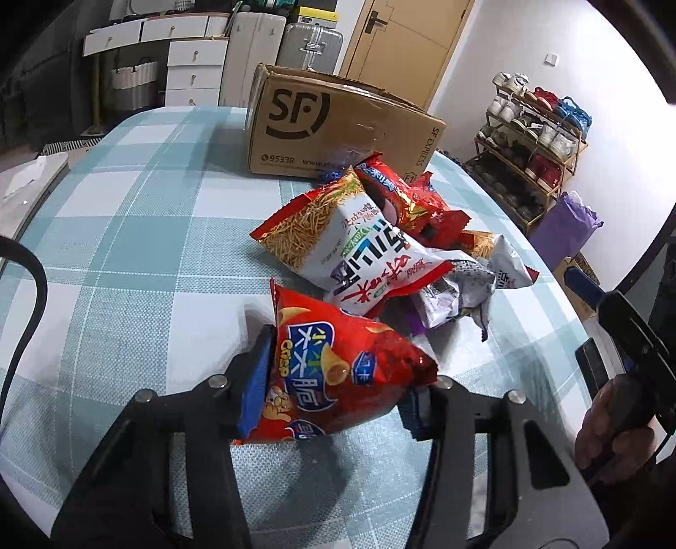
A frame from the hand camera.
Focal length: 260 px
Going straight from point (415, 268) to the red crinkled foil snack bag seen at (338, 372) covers 0.105 m.
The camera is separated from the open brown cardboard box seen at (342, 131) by 0.268 m.
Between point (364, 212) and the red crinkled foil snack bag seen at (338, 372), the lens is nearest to the red crinkled foil snack bag seen at (338, 372).
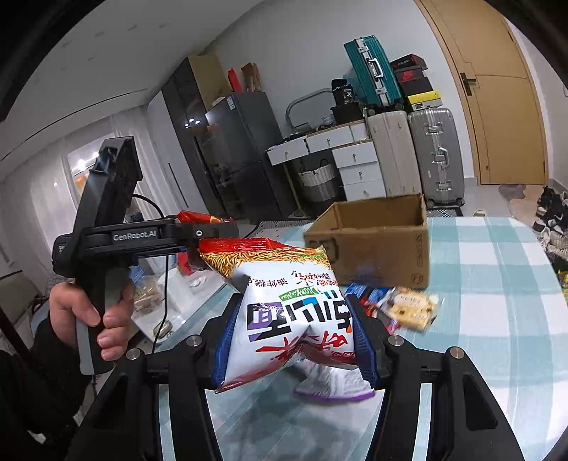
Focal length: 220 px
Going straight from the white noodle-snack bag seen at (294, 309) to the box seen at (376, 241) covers 0.261 m.
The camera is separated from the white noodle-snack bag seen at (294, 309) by 0.093 m.
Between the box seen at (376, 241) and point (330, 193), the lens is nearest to the box seen at (376, 241).
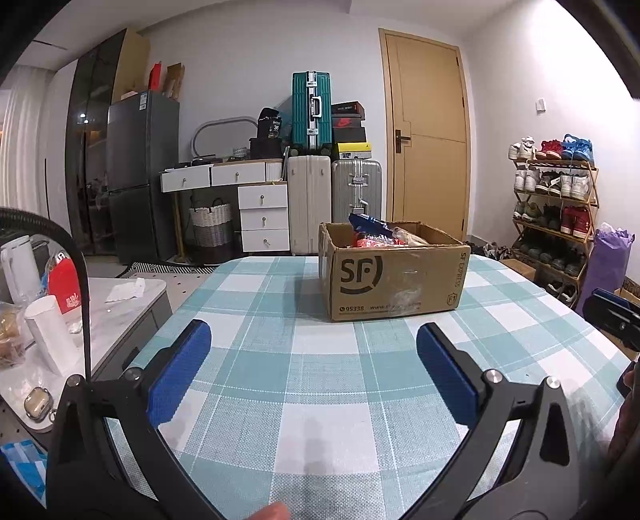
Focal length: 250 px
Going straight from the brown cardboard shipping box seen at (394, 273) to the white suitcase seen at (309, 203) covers 1.685 m.
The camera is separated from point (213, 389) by 0.234 m.
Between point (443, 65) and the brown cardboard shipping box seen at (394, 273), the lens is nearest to the brown cardboard shipping box seen at (394, 273).
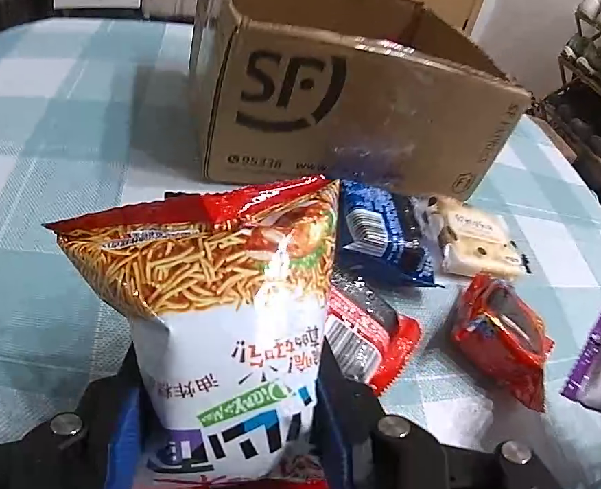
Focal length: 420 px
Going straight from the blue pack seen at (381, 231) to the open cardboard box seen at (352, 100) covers 0.084 m.
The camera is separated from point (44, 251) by 0.222 m.
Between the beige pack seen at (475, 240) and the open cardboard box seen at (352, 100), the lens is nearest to the open cardboard box.
